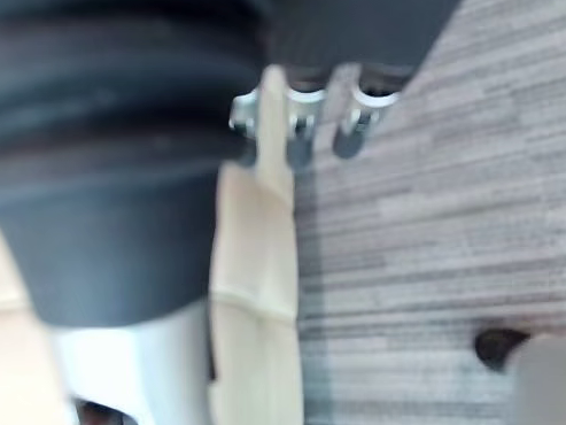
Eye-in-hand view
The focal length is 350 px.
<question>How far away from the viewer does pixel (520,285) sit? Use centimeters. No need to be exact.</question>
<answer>Roughly 55 centimeters.</answer>
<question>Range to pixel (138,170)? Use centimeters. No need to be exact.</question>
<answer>Roughly 6 centimeters.</answer>
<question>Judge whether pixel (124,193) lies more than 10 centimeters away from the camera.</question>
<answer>Nope.</answer>
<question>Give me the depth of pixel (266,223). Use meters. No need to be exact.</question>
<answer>Roughly 0.46 meters.</answer>
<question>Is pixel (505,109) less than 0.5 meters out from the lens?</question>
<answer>Nope.</answer>
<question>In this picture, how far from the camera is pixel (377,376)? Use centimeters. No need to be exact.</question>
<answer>Roughly 57 centimeters.</answer>
